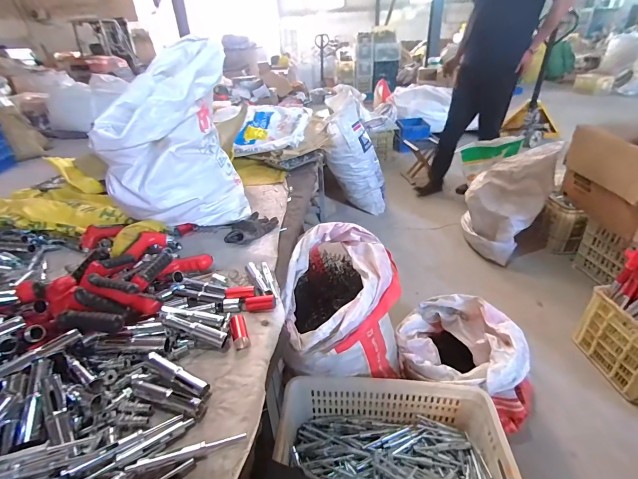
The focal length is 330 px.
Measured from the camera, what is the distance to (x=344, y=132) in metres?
2.172

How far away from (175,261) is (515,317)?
1433 millimetres

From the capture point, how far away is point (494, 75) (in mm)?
2278

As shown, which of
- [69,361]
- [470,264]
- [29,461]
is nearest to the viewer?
[29,461]

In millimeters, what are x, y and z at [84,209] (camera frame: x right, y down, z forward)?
(-788, -101, 1093)

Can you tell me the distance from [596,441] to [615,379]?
0.326 m

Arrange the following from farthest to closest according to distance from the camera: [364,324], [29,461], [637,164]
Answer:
1. [637,164]
2. [364,324]
3. [29,461]

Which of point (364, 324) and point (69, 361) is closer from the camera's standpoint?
point (69, 361)

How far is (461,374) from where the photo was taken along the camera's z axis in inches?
37.46

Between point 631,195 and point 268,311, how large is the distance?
64.12 inches

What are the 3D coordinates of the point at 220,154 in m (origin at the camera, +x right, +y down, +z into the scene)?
(-0.341, -0.297, 1.133)

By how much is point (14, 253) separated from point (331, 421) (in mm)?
1043

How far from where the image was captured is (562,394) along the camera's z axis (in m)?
1.100

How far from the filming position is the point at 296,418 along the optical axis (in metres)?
0.987

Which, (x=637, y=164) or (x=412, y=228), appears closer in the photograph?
(x=637, y=164)

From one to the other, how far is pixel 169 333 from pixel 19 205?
820 millimetres

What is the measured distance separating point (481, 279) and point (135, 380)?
160.8cm

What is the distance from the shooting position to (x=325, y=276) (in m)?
1.156

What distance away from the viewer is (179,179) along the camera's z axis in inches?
38.69

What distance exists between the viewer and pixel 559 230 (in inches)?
74.12

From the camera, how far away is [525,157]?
5.926 ft

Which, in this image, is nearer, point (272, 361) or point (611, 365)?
point (272, 361)

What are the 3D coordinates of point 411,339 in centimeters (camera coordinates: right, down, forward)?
(32.3, 34.9, 114.3)
